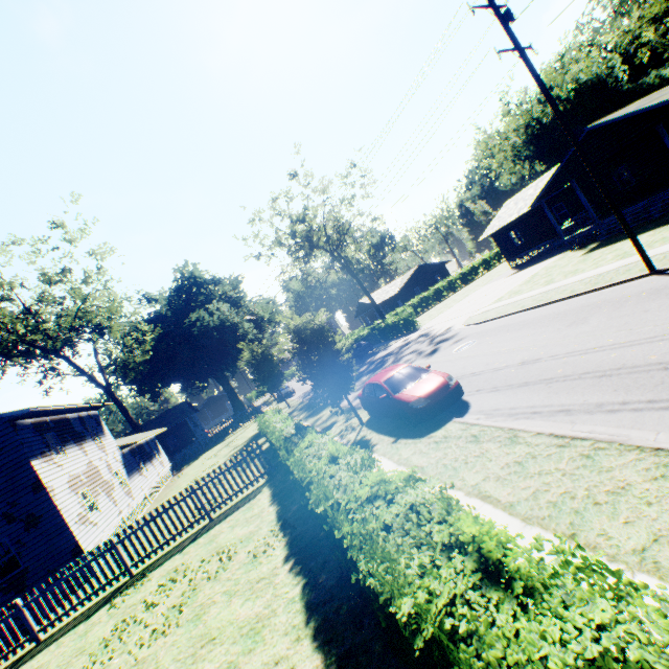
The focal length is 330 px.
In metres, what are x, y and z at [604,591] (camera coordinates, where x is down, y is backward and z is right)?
(1.48, -1.92, 1.55)

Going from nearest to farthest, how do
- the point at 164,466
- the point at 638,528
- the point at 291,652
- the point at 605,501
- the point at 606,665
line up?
1. the point at 606,665
2. the point at 638,528
3. the point at 605,501
4. the point at 291,652
5. the point at 164,466

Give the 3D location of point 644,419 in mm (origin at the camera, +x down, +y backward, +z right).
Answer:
(1391, -5461, 5060)

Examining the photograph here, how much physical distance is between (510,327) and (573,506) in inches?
462

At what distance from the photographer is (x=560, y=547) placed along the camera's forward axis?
2.38m

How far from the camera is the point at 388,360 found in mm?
25594

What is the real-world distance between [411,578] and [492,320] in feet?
58.3

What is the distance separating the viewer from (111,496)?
20.0 m

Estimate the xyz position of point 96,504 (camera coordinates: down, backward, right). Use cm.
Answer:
(923, -1817, -1292)

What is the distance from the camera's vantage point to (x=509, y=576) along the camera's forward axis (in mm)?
2502

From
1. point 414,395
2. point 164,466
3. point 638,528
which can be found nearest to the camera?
point 638,528

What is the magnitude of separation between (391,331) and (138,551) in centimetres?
2922

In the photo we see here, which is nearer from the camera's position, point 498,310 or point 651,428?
point 651,428

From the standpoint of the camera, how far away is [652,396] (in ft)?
19.2

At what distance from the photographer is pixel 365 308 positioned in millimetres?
59625

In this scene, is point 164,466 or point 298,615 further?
point 164,466

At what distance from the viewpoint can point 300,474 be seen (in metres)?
6.71

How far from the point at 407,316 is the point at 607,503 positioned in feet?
98.5

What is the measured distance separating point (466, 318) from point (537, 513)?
1977cm

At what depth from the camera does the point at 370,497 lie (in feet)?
14.6

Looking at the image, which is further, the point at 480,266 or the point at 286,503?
the point at 480,266

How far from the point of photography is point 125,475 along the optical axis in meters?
23.4

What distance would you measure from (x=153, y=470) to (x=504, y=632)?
108ft
